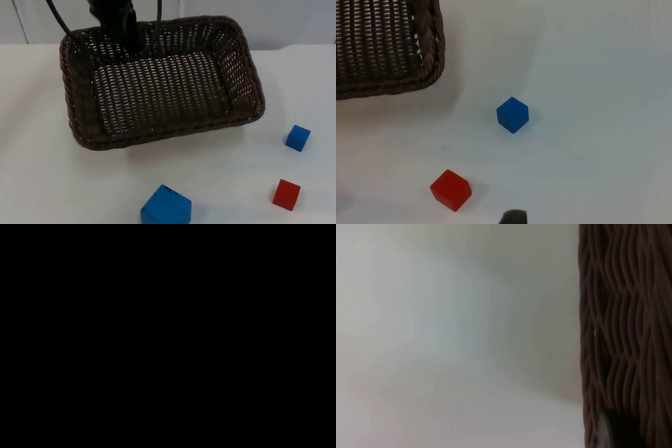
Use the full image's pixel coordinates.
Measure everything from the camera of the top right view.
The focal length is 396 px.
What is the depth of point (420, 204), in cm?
44.5
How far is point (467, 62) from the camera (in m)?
0.60
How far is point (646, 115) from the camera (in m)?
0.52
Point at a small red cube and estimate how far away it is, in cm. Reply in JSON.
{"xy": [451, 189], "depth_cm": 42.4}
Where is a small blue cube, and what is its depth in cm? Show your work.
Position in the image: (512, 114)
Edges: (502, 103), (524, 125)
Apparent span = √((524 - 502)² + (125 - 103)²) = 31 px
Actual span ≈ 4.0 cm
Distance from the camera = focal length × actual span / apparent span = 396 × 4.0 / 31 = 51.1 cm
